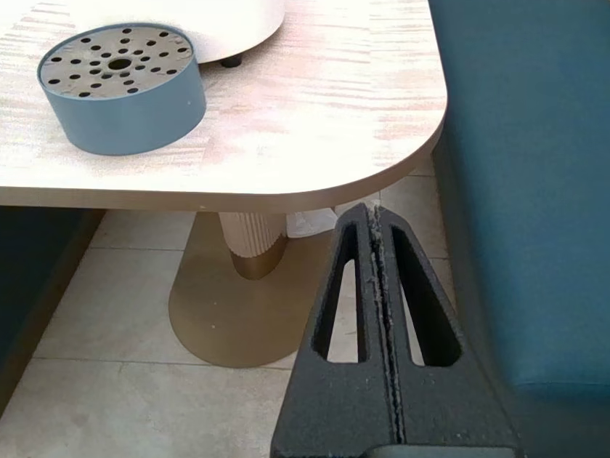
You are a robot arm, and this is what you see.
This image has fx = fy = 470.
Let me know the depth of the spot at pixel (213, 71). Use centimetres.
45.5 cm
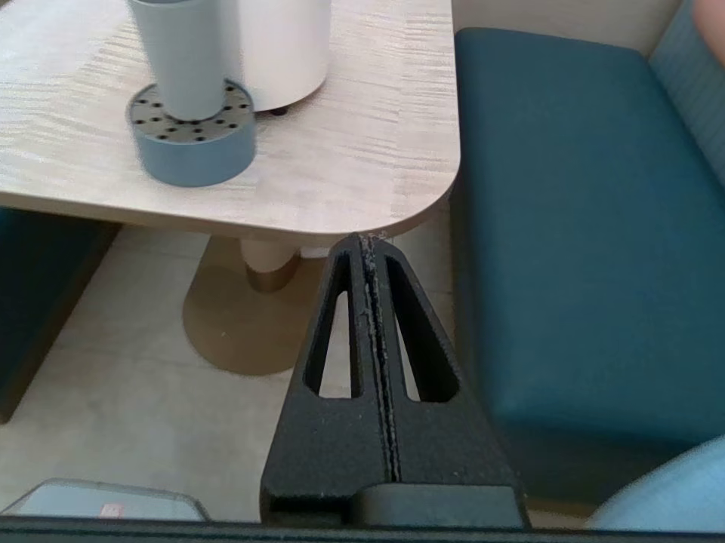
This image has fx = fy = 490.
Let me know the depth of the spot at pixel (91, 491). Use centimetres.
73.3 cm
